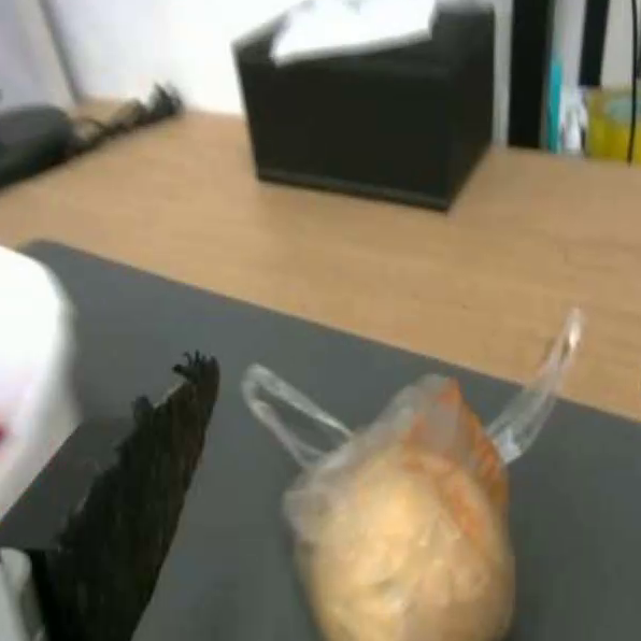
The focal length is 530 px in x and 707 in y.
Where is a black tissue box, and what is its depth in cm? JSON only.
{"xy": [372, 105], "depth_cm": 43.5}
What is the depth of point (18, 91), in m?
0.711
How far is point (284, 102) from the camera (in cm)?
46.6
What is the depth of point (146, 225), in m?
0.474
